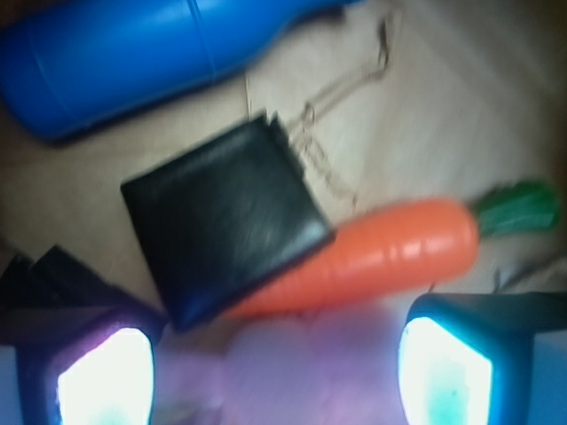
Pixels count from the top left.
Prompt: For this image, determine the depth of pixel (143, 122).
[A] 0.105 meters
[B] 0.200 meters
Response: A

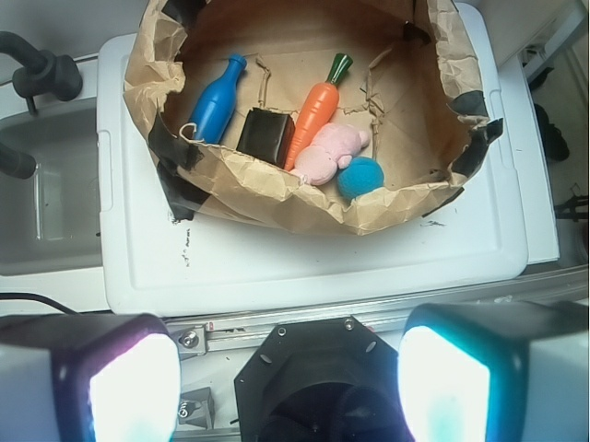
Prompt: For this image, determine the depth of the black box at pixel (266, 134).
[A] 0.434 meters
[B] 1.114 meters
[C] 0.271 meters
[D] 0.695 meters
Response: C

